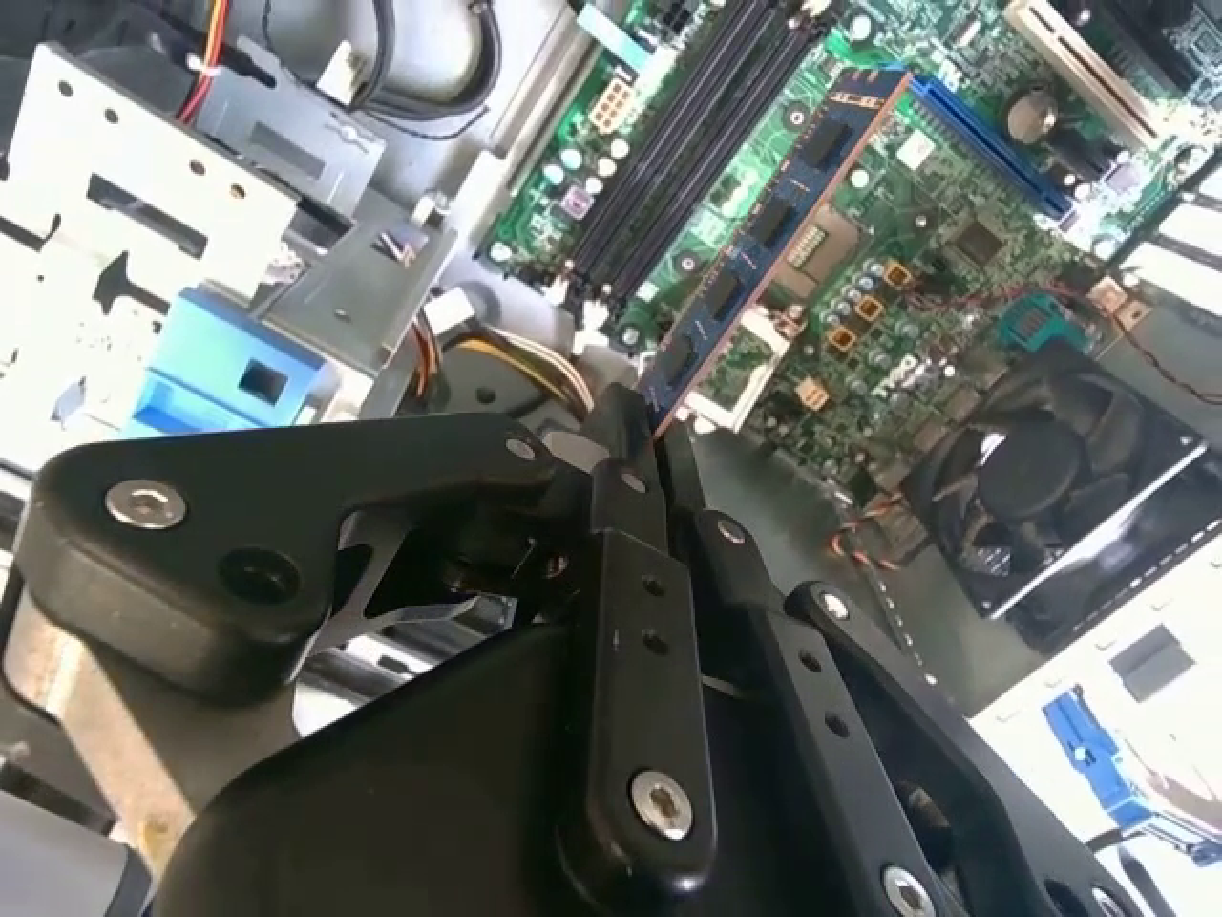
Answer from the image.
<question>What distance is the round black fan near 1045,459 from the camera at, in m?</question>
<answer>0.289m</answer>
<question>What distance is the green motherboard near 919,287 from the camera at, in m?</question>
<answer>0.353m</answer>
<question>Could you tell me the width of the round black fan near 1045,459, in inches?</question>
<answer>3.5in</answer>
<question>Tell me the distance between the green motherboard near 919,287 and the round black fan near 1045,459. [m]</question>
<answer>0.105m</answer>
